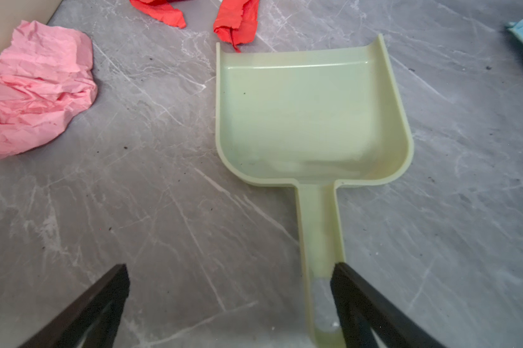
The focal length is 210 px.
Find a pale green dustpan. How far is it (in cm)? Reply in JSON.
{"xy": [313, 127], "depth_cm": 16.0}
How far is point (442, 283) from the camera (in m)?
0.125
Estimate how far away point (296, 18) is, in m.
0.192
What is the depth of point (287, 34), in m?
0.188
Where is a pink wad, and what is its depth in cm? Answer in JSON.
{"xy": [34, 88], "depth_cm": 16.0}
